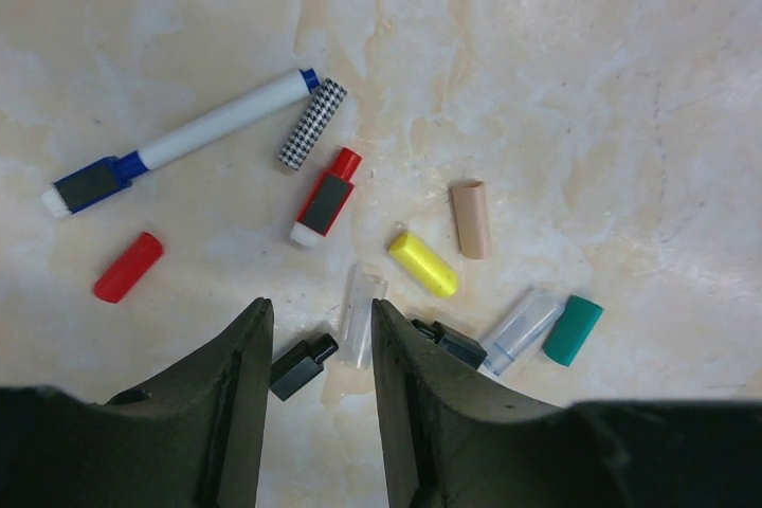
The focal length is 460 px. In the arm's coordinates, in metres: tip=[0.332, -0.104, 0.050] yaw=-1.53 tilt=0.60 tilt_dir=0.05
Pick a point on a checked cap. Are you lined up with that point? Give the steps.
Checked cap: pixel (310, 124)
Going straight down, the gripper lands at: (322, 271)
Gap right in the image ~ -0.005 m
Gap up in the image ~ 0.059 m
Image right, in the arm's axes = (cos(yaw), sin(yaw)) = (cos(-1.53), sin(-1.53)) = (0.041, -0.999)
Image up, in the arm's axes = (-sin(yaw), cos(yaw)) = (0.999, 0.041)
Move = gap right * image right + gap up * image up = -0.005 * (0.041, -0.999) + 0.059 * (0.999, 0.041) = (0.059, 0.007) m
Goal = tip + move = (0.332, -0.104) + (0.059, 0.007) = (0.391, -0.097) m
Distance to move = sqrt(0.059**2 + 0.007**2) = 0.059 m
Lined up (within 0.02 m)? 0.059 >= 0.02, so no
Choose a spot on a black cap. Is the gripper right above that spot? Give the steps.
Black cap: pixel (302, 366)
Going straight down, the gripper lands at: (322, 271)
Gap right in the image ~ -0.009 m
Gap up in the image ~ -0.038 m
Image right, in the arm's axes = (cos(yaw), sin(yaw)) = (cos(-1.53), sin(-1.53)) = (0.041, -0.999)
Image up, in the arm's axes = (-sin(yaw), cos(yaw)) = (0.999, 0.041)
Move = gap right * image right + gap up * image up = -0.009 * (0.041, -0.999) + (-0.038) * (0.999, 0.041) = (-0.038, 0.007) m
Goal = tip + move = (0.332, -0.104) + (-0.038, 0.007) = (0.294, -0.097) m
Distance to move = sqrt((-0.038)**2 + 0.007**2) = 0.039 m
Lined up (within 0.02 m)? 0.039 >= 0.02, so no
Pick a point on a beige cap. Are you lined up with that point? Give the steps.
Beige cap: pixel (471, 219)
Going straight down, the gripper lands at: (322, 271)
Gap right in the image ~ 0.059 m
Gap up in the image ~ 0.024 m
Image right, in the arm's axes = (cos(yaw), sin(yaw)) = (cos(-1.53), sin(-1.53)) = (0.041, -0.999)
Image up, in the arm's axes = (-sin(yaw), cos(yaw)) = (0.999, 0.041)
Move = gap right * image right + gap up * image up = 0.059 * (0.041, -0.999) + 0.024 * (0.999, 0.041) = (0.026, -0.058) m
Goal = tip + move = (0.332, -0.104) + (0.026, -0.058) = (0.358, -0.162) m
Distance to move = sqrt(0.026**2 + (-0.058)**2) = 0.064 m
Lined up (within 0.02 m)? 0.064 >= 0.02, so no
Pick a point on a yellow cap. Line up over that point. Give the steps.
Yellow cap: pixel (423, 264)
Going straight down, the gripper lands at: (322, 271)
Gap right in the image ~ 0.041 m
Gap up in the image ~ 0.005 m
Image right, in the arm's axes = (cos(yaw), sin(yaw)) = (cos(-1.53), sin(-1.53)) = (0.041, -0.999)
Image up, in the arm's axes = (-sin(yaw), cos(yaw)) = (0.999, 0.041)
Move = gap right * image right + gap up * image up = 0.041 * (0.041, -0.999) + 0.005 * (0.999, 0.041) = (0.007, -0.041) m
Goal = tip + move = (0.332, -0.104) + (0.007, -0.041) = (0.339, -0.145) m
Distance to move = sqrt(0.007**2 + (-0.041)**2) = 0.042 m
Already lined up (within 0.02 m)? 0.042 >= 0.02, so no
